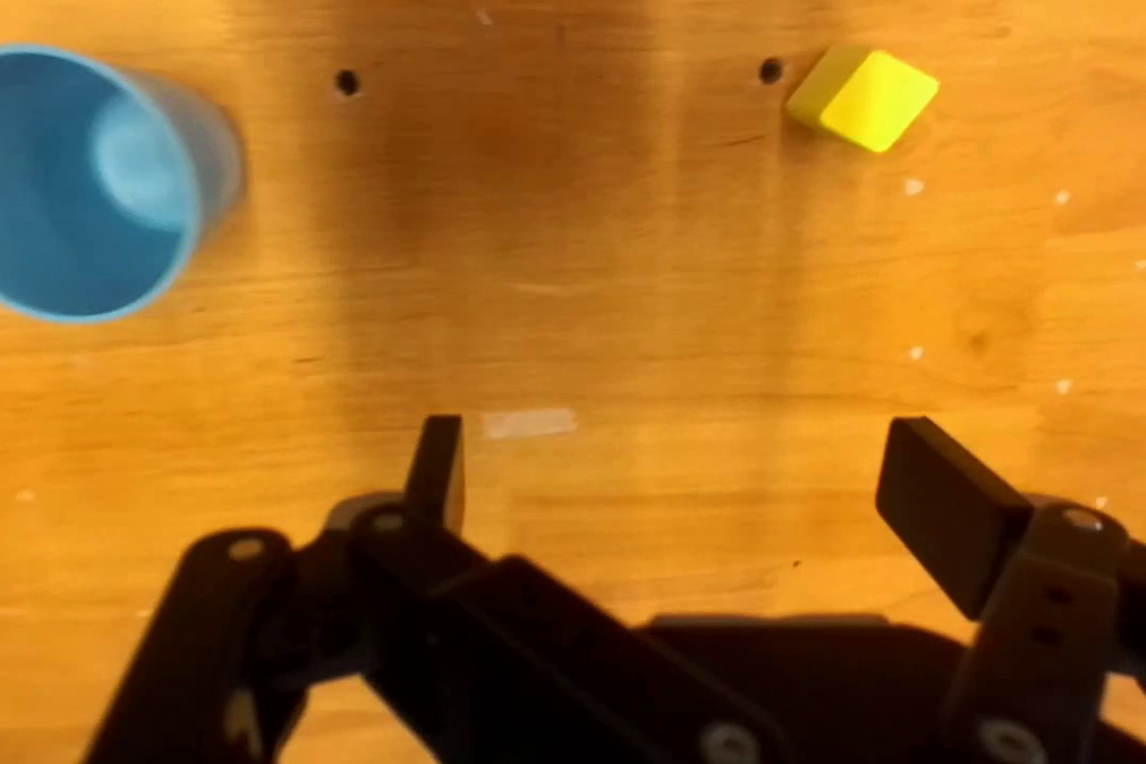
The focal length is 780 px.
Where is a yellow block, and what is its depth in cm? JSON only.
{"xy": [879, 101], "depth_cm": 26.7}
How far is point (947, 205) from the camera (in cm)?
30.4
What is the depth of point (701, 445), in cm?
33.7
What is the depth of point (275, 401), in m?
0.325
